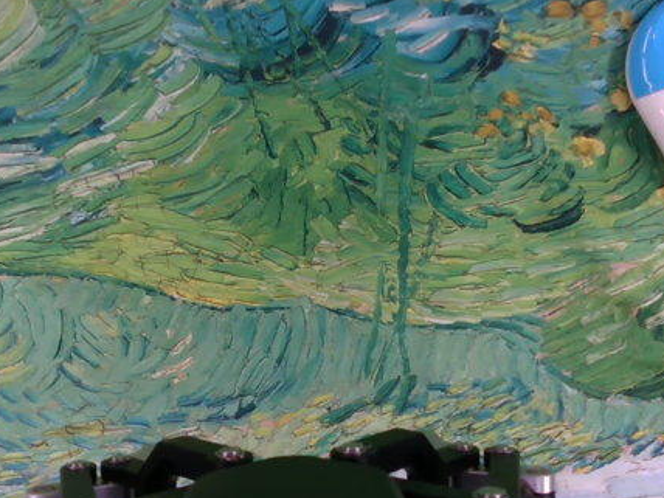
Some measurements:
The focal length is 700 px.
Prompt: Is distance camera to the surface at (235,278) smaller than 40 in?
Response: yes

Prompt: Work out how far the surface at (293,24) is from the camera's viewpoint. [inches] Just the number.
Response: 17.4

Prompt: The surface at (345,371) — depth (inches)? Just the number.
Response: 17.5

Prompt: Depth of the surface at (433,25) from the viewer (inches)? Just the number.
Response: 17.6

Prompt: Report the depth value at the surface at (45,438). [inches] Just the number.
Response: 17.0

Prompt: How far does the surface at (323,86) lie from the point of view of this shot (inches)? Just the number.
Response: 17.5

Prompt: Estimate how far from the lens the surface at (264,140) is. [inches] Just the number.
Response: 17.4

Prompt: distance from the surface at (264,140) to the surface at (433,25) (inches)? Just the number.
Response: 5.0

